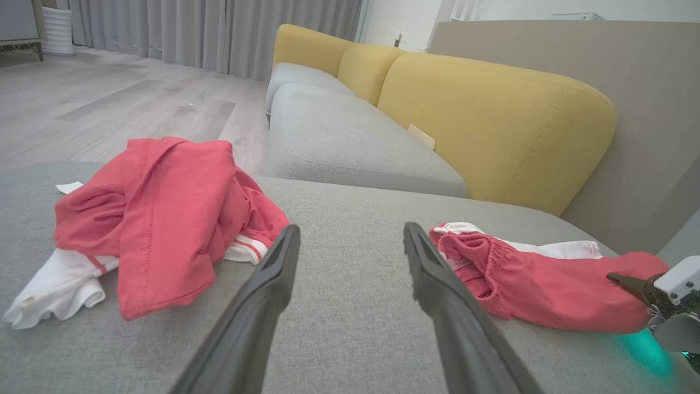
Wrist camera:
Prompt: What's the depth to point <161, 169>? Say it as you would aloud.
Response: twenty-one centimetres

Prompt: What's the depth to point <128, 244>? Say it as you would aloud.
Response: seventeen centimetres

Prompt: What's the depth to point <191, 90>? Say it as you would aloud.
Response: two hundred eighteen centimetres

